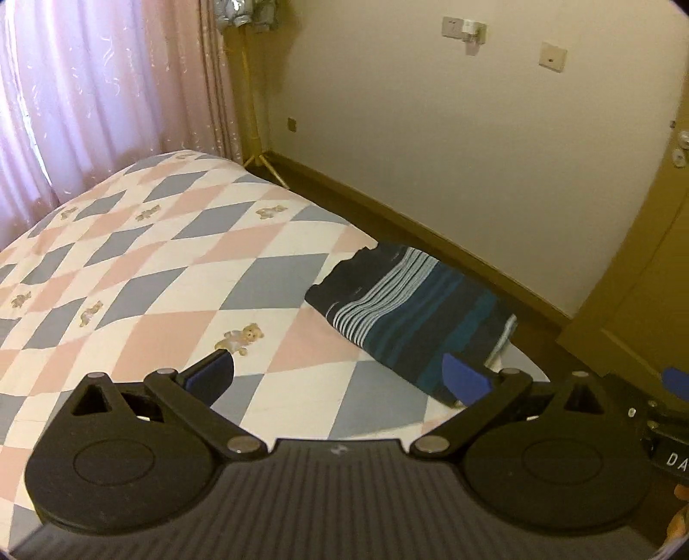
How do the spot at (289,4) and the spot at (426,393) compare, which is closer to the camera?
The spot at (426,393).
How do the spot at (534,281) and the spot at (165,155) compare, which is closer to the camera?
The spot at (165,155).
How do the spot at (154,118) and the spot at (358,416) compare, which is closer to the camera?
The spot at (358,416).
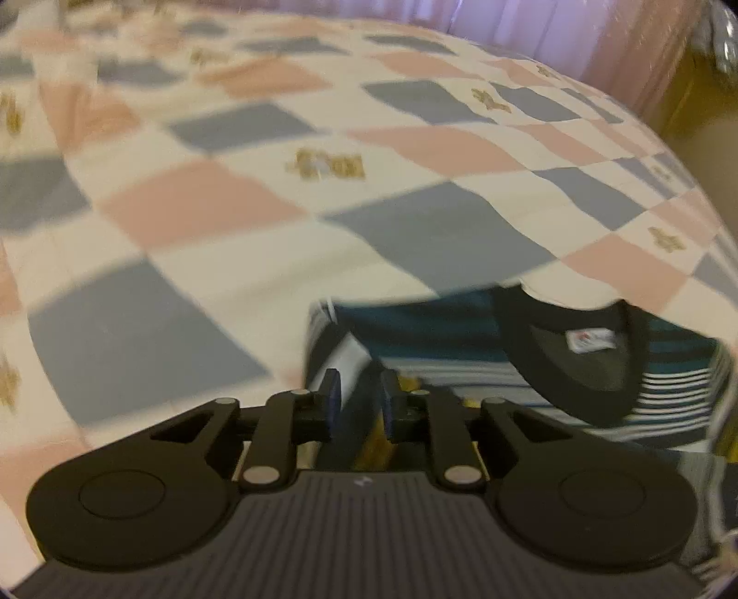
How do the spot at (151,467) and the spot at (283,368) compare, which is closer to the camera?
The spot at (151,467).
How do the spot at (454,421) and the spot at (584,302) compare, which is closer to the camera?
The spot at (454,421).
How do the spot at (468,195) and the spot at (435,130) compare, which is closer to the camera?
The spot at (468,195).
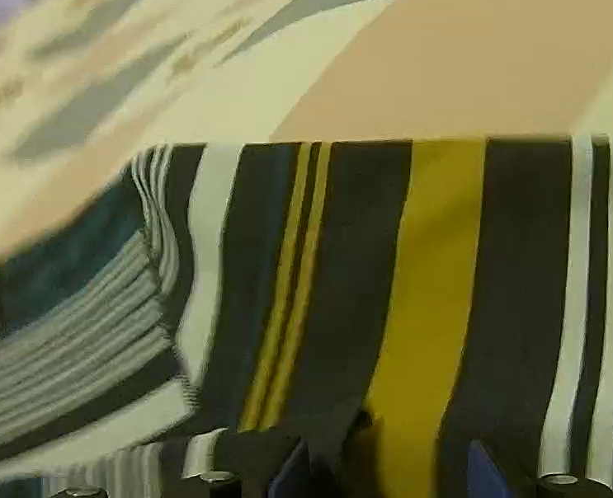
How do the spot at (68,425) and the spot at (539,225) compare, which is closer to the camera?
The spot at (539,225).
How do the spot at (346,337) and the spot at (24,353) compare, which is closer to the camera?
The spot at (346,337).
How do the spot at (388,127) and the spot at (404,313) compare, which is closer to the camera?
The spot at (404,313).
